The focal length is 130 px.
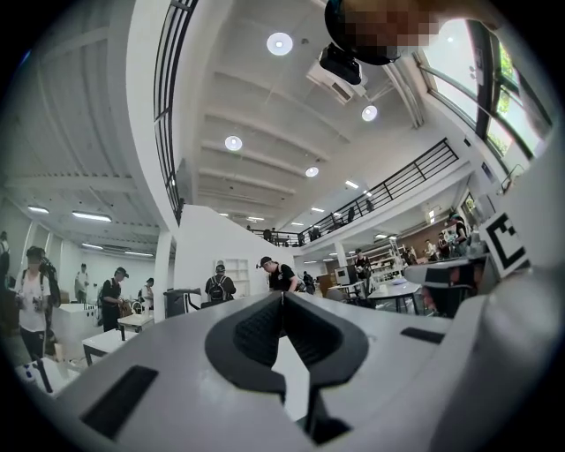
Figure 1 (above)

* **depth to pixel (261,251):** 469 cm
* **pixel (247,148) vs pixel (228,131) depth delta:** 91 cm
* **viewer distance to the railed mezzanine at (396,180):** 389 cm
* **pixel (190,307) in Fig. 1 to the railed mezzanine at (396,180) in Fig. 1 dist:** 703 cm
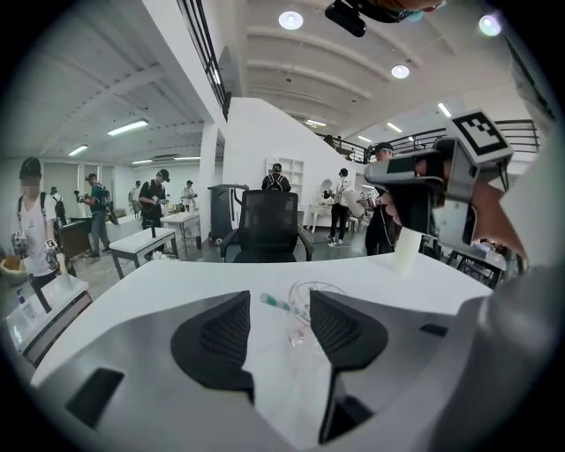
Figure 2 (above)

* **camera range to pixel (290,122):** 322 cm
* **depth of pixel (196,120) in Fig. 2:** 236 cm
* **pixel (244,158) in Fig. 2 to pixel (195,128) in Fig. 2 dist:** 151 cm
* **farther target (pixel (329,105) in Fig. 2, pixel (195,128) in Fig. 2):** pixel (329,105) in Fig. 2
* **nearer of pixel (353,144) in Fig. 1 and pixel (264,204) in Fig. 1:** pixel (353,144) in Fig. 1
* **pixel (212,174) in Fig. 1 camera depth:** 610 cm
